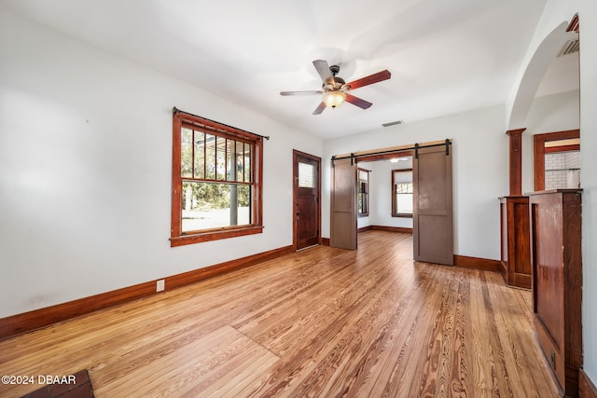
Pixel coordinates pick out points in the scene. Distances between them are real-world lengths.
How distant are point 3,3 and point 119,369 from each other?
3069mm

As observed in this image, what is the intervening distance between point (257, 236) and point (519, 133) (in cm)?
454

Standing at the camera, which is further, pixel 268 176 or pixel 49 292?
pixel 268 176

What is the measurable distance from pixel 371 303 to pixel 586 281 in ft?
5.34

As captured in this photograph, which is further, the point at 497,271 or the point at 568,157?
the point at 568,157

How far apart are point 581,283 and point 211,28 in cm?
327

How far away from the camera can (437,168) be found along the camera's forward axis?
13.3 feet

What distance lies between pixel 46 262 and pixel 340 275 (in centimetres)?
329

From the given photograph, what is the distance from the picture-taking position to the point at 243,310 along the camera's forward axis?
2.29m

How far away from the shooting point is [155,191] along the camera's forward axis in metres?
2.73

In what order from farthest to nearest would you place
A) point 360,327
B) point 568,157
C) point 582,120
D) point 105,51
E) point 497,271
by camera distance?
point 568,157
point 497,271
point 105,51
point 360,327
point 582,120

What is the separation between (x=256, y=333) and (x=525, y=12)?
3.64m

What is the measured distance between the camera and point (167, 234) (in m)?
2.83

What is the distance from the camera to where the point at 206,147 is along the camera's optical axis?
3338mm

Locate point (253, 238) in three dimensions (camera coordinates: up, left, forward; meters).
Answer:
(-0.71, 0.81, 3.95)

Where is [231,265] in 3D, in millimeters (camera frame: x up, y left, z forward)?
(-1069, 1077, 3545)

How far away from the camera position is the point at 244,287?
2910 millimetres

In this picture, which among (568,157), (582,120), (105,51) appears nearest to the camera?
(582,120)

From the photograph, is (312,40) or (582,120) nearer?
(582,120)

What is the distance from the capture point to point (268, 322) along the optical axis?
2074 mm

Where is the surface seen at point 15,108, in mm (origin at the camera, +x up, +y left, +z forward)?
(783, 2449, 1899)

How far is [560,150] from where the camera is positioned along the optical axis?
3.66 metres

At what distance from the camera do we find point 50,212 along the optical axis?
204cm
